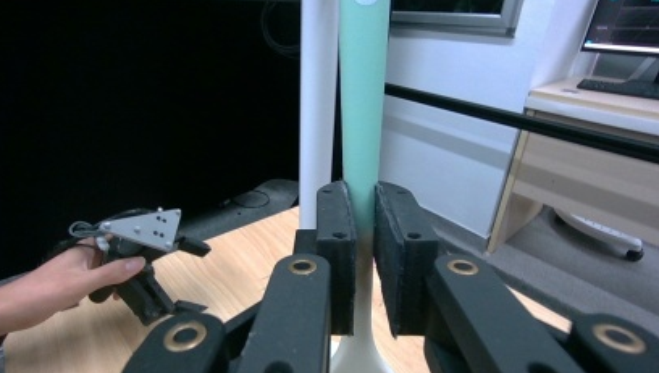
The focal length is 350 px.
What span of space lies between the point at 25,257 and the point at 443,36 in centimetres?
180.9

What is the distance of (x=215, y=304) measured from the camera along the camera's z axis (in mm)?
499

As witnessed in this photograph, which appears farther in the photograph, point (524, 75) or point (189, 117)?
point (189, 117)

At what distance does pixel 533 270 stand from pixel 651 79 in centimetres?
94.0

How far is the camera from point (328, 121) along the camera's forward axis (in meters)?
0.19

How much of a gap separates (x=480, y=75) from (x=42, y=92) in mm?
1542

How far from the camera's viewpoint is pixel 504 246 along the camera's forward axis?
167.2cm

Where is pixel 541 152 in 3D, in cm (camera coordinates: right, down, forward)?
(81.7, -13.0, 134.3)

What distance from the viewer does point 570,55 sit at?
1416 mm

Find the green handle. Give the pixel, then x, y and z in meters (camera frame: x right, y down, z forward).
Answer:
(364,100), at (0.008, -0.021, 0.085)

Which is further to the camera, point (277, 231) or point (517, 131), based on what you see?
point (517, 131)

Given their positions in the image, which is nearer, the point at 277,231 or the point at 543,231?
the point at 277,231

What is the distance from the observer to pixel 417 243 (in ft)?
0.24

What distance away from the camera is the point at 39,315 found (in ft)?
1.18

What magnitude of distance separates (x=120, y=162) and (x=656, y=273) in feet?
7.52

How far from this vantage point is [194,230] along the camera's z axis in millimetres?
1595

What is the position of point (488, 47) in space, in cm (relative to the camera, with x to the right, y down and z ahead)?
(61.7, -53.9, 135.7)

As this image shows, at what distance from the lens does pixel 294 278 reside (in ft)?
0.21
